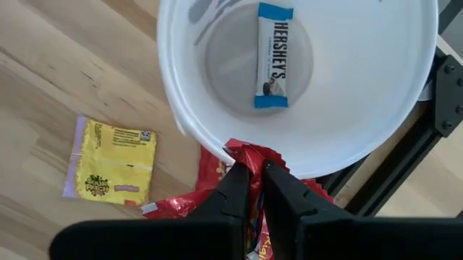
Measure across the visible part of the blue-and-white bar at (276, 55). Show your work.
True size ≈ 2.8 cm
Edges: (258, 55), (287, 56)
Size in pixels = √((287 − 258)² + (56 − 55)²) = 29 px
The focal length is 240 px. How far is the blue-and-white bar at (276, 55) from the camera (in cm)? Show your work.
Distance = focal length × true size / size in pixels = 240 × 2.8 / 29 = 23.2 cm
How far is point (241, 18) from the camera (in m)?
0.221
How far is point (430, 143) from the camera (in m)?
0.250
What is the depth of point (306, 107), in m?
0.232
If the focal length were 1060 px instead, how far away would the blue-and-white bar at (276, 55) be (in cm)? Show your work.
Distance = focal length × true size / size in pixels = 1060 × 2.8 / 29 = 102.3 cm
